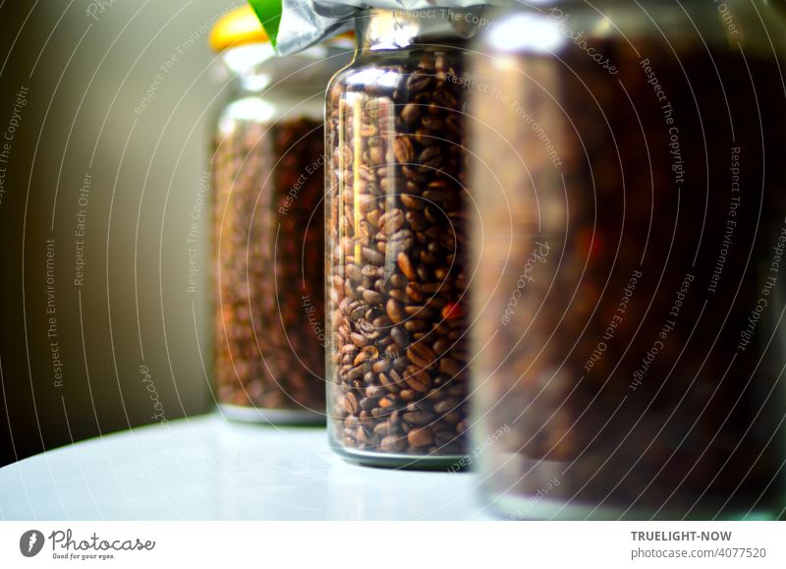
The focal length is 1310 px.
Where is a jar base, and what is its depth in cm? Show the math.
Location: (402, 459)
Edge pixels: (333, 450), (468, 465)
Span in the image = sqrt((468 - 333)^2 + (465 - 450)^2) = 136 px
Actual span: about 5.3 cm
Depth = focal length * actual span / span in the image = 1310 * 5.3 / 136 = 51.1 cm
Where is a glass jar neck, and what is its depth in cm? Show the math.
Location: (415, 28)
Edge pixels: (355, 32), (481, 22)
Span in the image = sqrt((481 - 355)^2 + (32 - 22)^2) = 126 px
Actual span: about 5.1 cm
Depth = focal length * actual span / span in the image = 1310 * 5.1 / 126 = 53.0 cm
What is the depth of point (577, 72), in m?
0.430
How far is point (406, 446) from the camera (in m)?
0.511
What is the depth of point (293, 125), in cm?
62.1
